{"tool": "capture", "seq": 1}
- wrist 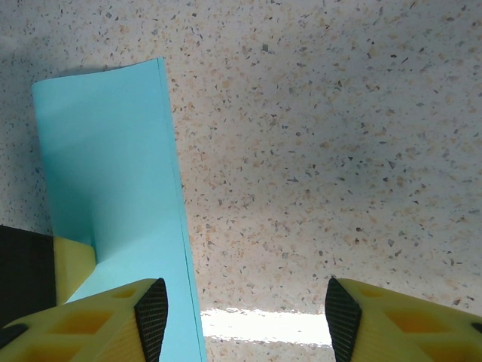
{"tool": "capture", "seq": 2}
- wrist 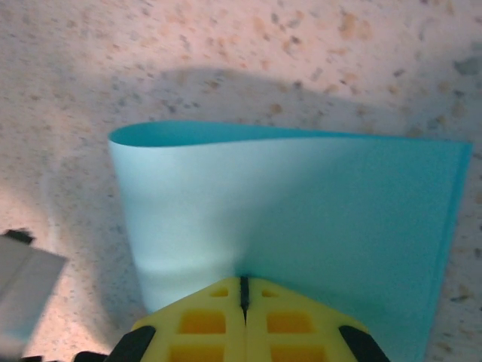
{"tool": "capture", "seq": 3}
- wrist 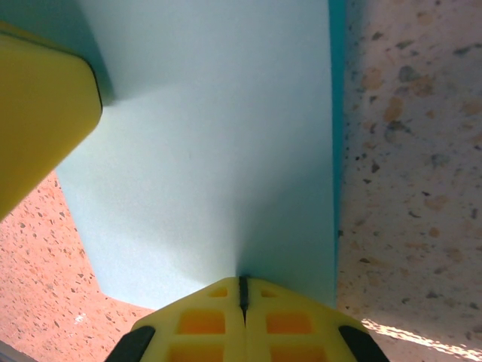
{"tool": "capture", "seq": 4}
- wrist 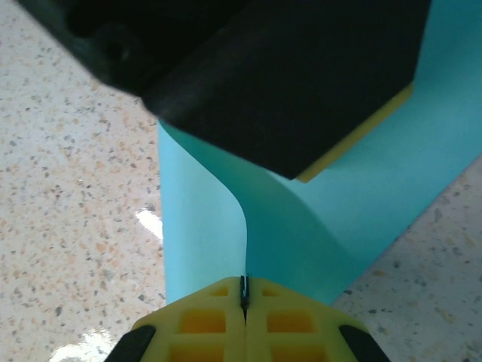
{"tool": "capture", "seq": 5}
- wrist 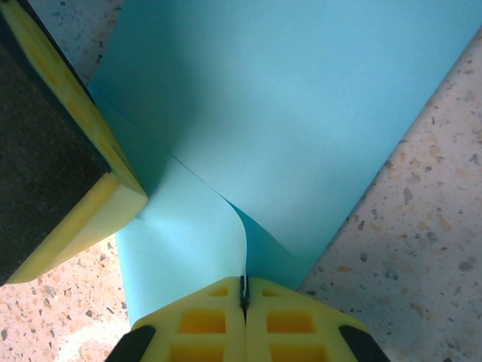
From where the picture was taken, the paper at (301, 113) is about 8.7cm away.
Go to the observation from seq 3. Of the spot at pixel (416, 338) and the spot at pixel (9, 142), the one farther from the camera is the spot at pixel (416, 338).
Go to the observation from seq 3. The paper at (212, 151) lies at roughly 7.6cm from the camera.
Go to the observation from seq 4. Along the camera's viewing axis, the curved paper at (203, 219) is 12.0cm out.
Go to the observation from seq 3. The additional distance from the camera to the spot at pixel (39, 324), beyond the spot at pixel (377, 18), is 13.6cm.
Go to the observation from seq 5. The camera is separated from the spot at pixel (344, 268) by 8.7cm.
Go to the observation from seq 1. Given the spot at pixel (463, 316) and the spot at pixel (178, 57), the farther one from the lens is the spot at pixel (178, 57).
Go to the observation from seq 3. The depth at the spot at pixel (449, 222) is 6.0cm.
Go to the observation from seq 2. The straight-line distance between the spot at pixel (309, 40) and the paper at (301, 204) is 4.2cm.
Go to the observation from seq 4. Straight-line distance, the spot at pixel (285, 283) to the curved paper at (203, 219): 4.0cm.
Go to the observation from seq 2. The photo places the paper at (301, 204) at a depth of 8.0cm.
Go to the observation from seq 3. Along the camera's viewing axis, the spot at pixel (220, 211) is 8.3cm out.
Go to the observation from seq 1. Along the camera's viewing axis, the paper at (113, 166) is 19.1cm out.
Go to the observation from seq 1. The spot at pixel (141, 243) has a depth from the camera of 18.4cm.
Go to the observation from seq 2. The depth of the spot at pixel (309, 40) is 7.2cm.
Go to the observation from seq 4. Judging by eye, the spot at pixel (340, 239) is 10.4cm from the camera.
